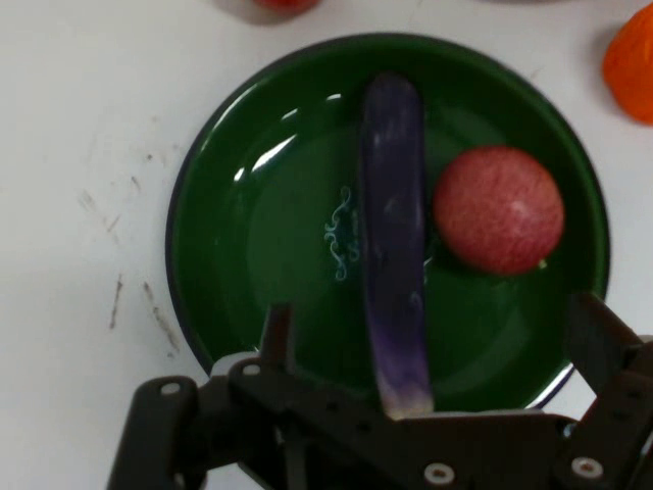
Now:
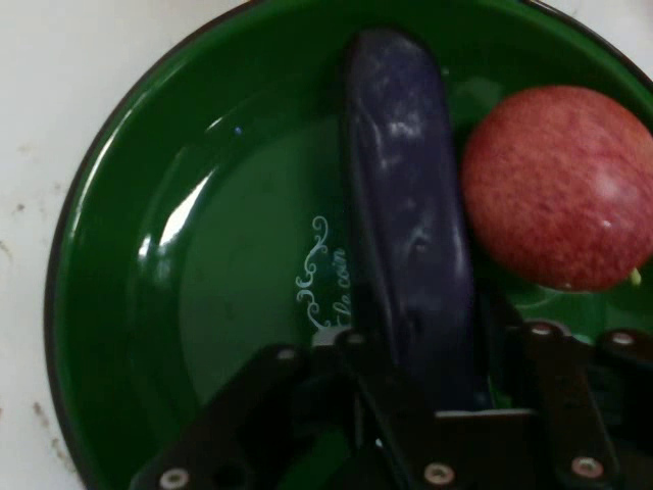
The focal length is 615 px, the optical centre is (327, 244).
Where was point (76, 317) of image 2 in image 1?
[184, 228]
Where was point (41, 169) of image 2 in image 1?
[165, 133]
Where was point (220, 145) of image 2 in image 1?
[286, 131]
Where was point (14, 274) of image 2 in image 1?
[140, 199]
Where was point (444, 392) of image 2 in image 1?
[408, 293]
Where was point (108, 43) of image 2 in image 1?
[219, 54]
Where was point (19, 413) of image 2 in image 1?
[134, 289]
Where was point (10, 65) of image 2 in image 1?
[151, 61]
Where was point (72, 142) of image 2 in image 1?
[188, 117]
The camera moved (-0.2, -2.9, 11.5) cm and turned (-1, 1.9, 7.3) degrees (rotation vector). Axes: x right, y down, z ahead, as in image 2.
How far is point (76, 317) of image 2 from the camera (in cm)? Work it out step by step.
Same point in image 1: (184, 228)
Lens distortion: small
Corrected for the turn = (184, 228) rotated by (1, -1.9, -7.3) degrees = (161, 237)
Parallax in x = 161 - 76 = 85 px
Pixels from centre = 161 - 327 = -166 px
Depth = (focal length × move right - pixels from centre × move ahead) / parallax = (615 × (-0.2) - (-166) × 11.5) / 85 = (-123 - (-1909)) / 85 = 1786 / 85 = 21.0 cm
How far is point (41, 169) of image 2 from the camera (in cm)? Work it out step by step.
Same point in image 1: (165, 133)
Lens distortion: small
Corrected for the turn = (165, 133) rotated by (1, -1.9, -7.3) degrees = (129, 144)
Parallax in x = 129 - 41 = 88 px
Pixels from centre = 129 - 327 = -198 px
Depth = (focal length × move right - pixels from centre × move ahead) / parallax = (615 × (-0.2) - (-198) × 11.5) / 88 = (-123 - (-2277)) / 88 = 2154 / 88 = 24.5 cm
